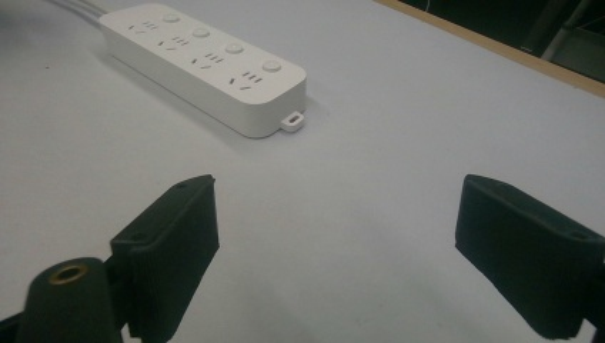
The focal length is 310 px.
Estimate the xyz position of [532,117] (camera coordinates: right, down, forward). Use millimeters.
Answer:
(216, -51, 286)

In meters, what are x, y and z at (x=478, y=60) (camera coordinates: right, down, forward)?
(0.206, -0.129, 0.357)

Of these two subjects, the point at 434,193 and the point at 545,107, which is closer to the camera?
the point at 434,193

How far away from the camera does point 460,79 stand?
321mm

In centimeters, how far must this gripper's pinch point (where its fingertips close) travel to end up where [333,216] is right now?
8.4

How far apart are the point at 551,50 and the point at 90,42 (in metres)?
1.691

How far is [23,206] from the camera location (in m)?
0.177

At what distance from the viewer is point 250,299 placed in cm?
15.4

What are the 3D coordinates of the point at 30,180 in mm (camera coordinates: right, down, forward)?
(-167, 5, 190)

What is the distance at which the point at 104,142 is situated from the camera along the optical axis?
8.59 inches

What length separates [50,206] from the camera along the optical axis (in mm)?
179

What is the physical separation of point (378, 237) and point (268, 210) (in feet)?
0.224

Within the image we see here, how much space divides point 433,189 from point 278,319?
0.136 meters

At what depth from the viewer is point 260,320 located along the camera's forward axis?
0.148 meters

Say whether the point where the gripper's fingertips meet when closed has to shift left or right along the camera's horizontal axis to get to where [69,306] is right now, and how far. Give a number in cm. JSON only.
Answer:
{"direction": "left", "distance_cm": 4.7}

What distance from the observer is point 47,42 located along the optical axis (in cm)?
30.2

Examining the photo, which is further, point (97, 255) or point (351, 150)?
point (351, 150)

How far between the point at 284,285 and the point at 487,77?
0.313m

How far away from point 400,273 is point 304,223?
0.199 feet

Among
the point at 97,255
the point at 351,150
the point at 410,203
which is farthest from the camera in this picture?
the point at 351,150

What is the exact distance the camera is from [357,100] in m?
0.281

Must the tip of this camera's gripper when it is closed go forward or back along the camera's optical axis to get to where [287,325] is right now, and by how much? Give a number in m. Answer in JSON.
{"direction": "forward", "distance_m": 0.035}

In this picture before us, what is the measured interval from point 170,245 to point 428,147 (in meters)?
0.222

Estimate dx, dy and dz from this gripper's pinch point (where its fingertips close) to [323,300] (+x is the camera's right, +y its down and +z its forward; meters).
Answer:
(0.002, 0.057, 0.044)

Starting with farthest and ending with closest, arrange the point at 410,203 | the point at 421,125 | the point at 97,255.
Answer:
the point at 421,125, the point at 410,203, the point at 97,255

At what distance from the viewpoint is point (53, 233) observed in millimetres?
168

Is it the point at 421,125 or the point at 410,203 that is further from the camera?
the point at 421,125
